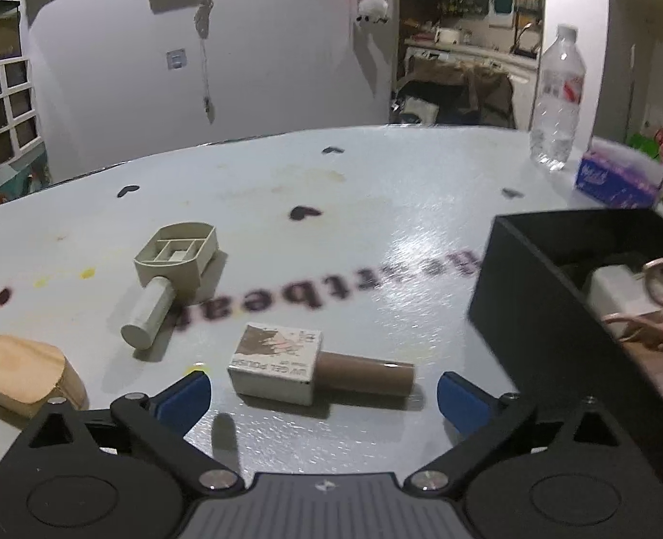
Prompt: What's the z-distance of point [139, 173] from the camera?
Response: ~403 mm

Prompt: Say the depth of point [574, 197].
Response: ~367 mm

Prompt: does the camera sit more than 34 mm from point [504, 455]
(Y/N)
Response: Y

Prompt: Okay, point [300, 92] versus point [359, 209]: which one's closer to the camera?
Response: Point [359, 209]

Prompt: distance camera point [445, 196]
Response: ~338 mm

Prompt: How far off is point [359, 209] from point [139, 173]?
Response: ~295 mm

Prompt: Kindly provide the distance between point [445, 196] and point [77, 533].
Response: ~359 mm

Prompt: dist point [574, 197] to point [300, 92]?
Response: ~859 mm

